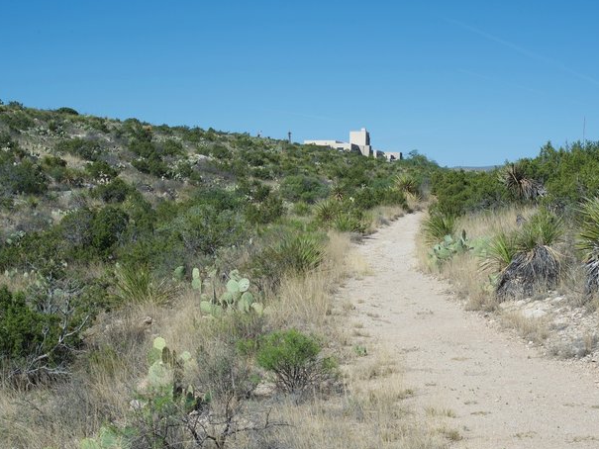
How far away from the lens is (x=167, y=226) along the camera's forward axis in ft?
47.2

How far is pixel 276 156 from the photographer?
44497mm

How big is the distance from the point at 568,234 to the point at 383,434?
22.8ft

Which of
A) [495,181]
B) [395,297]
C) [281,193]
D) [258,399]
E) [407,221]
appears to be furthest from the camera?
[281,193]

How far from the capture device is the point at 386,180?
36517 millimetres

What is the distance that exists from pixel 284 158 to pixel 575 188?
1317 inches

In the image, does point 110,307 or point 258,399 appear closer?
point 258,399

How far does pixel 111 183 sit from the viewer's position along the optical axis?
1062 inches

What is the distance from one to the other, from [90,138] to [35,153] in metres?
5.95

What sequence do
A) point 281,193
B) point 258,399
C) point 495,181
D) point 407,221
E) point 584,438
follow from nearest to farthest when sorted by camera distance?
point 584,438, point 258,399, point 495,181, point 407,221, point 281,193

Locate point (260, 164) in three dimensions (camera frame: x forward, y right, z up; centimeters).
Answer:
(4069, -251, 391)

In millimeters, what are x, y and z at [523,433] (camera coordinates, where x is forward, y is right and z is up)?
(5401, 1932, -1807)

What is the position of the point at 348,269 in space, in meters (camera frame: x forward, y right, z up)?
(14.19, 1.10, -1.02)

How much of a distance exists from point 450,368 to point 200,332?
3.32 meters

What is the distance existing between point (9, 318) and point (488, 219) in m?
13.5

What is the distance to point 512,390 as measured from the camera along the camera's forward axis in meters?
6.68

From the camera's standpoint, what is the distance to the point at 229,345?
7.91 meters

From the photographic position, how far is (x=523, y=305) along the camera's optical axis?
9.70 m

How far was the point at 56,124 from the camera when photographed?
126ft

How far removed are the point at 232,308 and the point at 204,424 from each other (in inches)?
137

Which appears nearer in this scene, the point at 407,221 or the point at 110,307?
the point at 110,307

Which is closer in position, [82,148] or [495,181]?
[495,181]

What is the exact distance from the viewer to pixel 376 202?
27.9 meters
